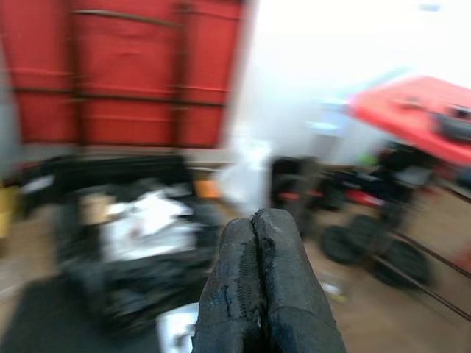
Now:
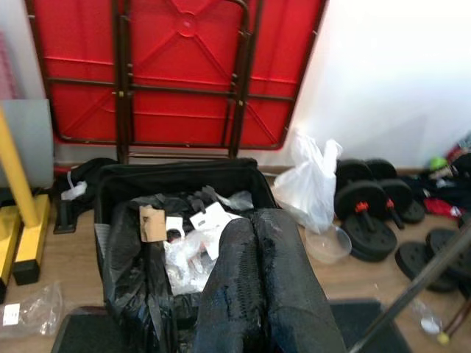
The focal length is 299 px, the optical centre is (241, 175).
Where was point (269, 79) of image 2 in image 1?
[204, 88]
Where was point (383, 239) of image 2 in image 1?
[304, 222]
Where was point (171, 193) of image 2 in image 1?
[117, 183]
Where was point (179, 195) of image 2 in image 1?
[124, 185]
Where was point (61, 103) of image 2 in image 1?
[24, 108]
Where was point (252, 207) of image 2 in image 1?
[188, 194]
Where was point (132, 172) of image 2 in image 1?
[83, 166]
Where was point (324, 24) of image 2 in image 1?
[252, 43]
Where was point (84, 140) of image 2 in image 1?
[45, 140]
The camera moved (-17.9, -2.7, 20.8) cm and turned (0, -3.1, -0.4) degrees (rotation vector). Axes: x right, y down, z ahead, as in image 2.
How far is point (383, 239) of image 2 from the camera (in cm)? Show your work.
Same point in image 1: (304, 222)
Lens distortion: small
Without the rotation = (304, 222) rotated by (0, 3.1, 0.4) degrees = (321, 223)
Parallax in x = 321 − 383 = -62 px
Pixels from centre = 321 − 241 = 80 px
Depth = (focal length × move right − pixels from centre × move ahead) / parallax = (299 × (-17.9) − 80 × 20.8) / (-62) = (-5352.1 − 1664) / (-62) = -7016.1 / (-62) = 113.2 cm
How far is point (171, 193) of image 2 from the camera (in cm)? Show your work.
Same point in image 1: (117, 183)
Lens distortion: small
Without the rotation = (117, 183) rotated by (0, 3.1, 0.4) degrees = (136, 182)
Parallax in x = 136 − 171 = -35 px
Pixels from centre = 136 − 241 = -105 px
Depth = (focal length × move right − pixels from centre × move ahead) / parallax = (299 × (-17.9) − (-105) × 20.8) / (-35) = (-5352.1 − (-2184)) / (-35) = -3168.1 / (-35) = 90.5 cm
